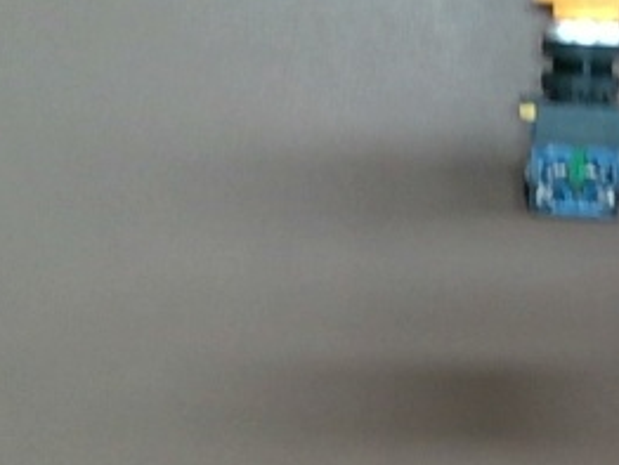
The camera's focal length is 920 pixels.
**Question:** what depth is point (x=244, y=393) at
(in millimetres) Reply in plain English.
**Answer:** About 382 mm.

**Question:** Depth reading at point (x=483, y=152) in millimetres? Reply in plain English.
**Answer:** The camera is 345 mm from point (x=483, y=152).

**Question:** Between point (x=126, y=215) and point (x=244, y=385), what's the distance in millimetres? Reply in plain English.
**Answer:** They're about 83 mm apart.

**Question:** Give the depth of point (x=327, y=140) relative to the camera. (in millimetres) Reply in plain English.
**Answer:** The camera is 356 mm from point (x=327, y=140).

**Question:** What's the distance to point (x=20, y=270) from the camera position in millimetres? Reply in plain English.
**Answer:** Its depth is about 391 mm.

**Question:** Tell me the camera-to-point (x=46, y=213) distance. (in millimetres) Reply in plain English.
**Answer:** Estimated at 384 mm.

